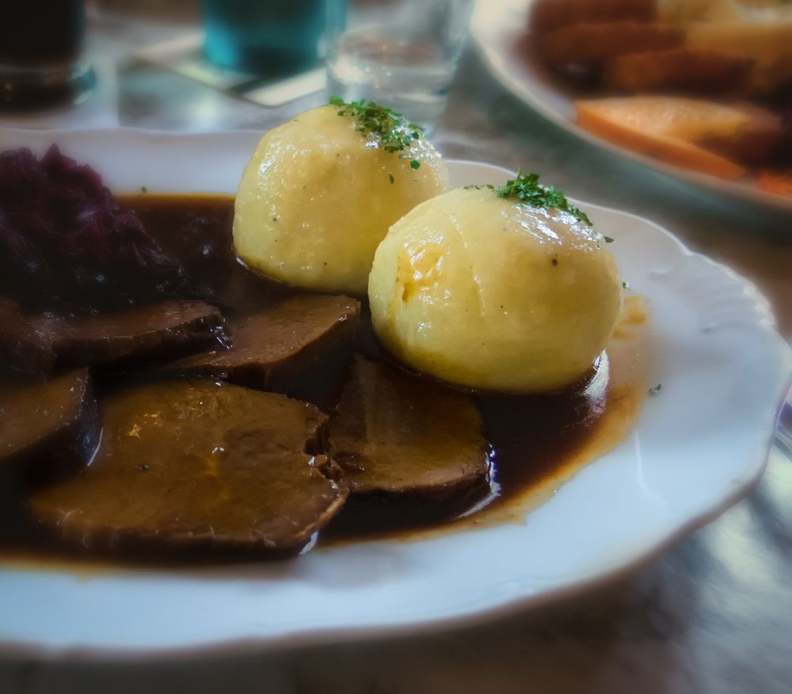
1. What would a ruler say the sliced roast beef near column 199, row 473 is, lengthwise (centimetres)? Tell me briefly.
Roughly 7.3 cm at its longest.
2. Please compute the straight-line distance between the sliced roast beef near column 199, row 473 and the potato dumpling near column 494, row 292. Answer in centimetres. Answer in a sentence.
I'd say 9.6 cm.
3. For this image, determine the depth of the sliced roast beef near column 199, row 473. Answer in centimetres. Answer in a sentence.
The camera is 28.7 cm from the sliced roast beef near column 199, row 473.
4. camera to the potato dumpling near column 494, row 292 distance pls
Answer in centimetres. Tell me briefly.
Estimated at 32.7 cm.
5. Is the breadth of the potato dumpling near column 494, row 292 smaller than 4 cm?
Nope.
